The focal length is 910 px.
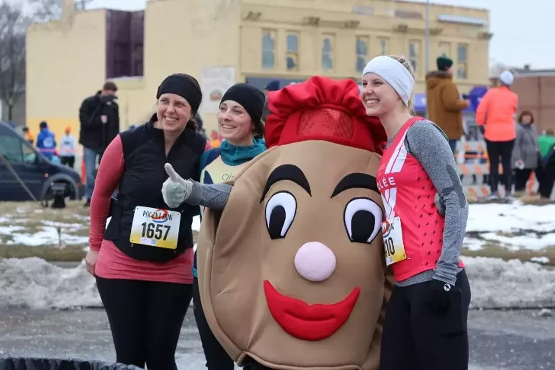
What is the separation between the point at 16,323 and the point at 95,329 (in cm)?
70

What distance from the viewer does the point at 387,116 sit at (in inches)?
150

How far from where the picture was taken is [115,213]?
455 centimetres

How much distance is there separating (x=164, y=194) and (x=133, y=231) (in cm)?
53

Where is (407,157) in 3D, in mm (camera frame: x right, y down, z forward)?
(519, -108, 3639)

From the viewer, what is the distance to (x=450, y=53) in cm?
4731

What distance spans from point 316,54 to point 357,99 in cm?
3926

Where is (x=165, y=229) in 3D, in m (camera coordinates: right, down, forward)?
(-0.54, 0.22, 4.44)

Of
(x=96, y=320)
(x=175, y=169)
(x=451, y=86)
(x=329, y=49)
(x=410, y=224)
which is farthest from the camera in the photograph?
(x=329, y=49)

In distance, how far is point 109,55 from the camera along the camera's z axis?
157 ft

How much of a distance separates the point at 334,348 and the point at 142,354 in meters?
1.14

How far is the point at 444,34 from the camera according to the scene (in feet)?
155

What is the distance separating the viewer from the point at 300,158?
407 centimetres

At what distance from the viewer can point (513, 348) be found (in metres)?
6.60

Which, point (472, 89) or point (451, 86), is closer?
point (451, 86)

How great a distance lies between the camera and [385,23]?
1788 inches

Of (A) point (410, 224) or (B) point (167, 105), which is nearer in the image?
(A) point (410, 224)

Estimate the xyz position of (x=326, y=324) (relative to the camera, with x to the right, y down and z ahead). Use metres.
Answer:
(0.21, 0.59, 3.87)

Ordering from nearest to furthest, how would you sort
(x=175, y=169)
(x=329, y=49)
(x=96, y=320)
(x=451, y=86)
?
1. (x=175, y=169)
2. (x=96, y=320)
3. (x=451, y=86)
4. (x=329, y=49)

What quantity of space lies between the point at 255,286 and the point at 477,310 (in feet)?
14.2

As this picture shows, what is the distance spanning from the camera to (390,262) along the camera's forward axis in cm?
373

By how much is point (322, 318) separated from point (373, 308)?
0.23 meters

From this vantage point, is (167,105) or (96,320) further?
(96,320)
